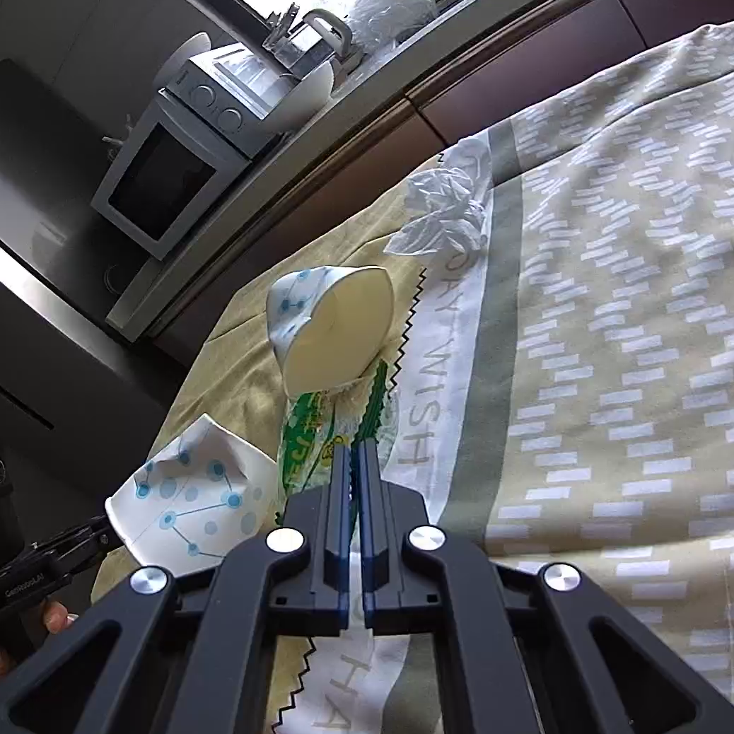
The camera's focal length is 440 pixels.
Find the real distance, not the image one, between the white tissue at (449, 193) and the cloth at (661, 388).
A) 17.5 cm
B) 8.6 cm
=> A
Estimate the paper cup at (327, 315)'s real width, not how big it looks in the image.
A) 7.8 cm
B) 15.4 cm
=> A
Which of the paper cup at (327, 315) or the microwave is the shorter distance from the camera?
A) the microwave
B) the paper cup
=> B
